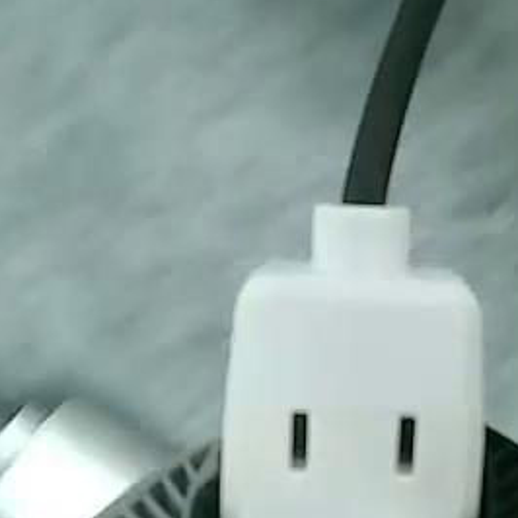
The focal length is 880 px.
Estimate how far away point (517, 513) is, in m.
0.105
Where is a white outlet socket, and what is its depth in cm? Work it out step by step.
Pixel: (349, 341)
Edge pixels: (223, 442), (482, 451)
Size in the image = √((482 - 223)² + (451 - 442)²) = 259 px
Physical size ≈ 3.2 cm
Distance from the camera = focal length × physical size / size in the image = 880 × 3.2 / 259 = 10.9 cm
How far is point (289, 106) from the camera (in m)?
0.213
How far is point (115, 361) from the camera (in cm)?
24.0
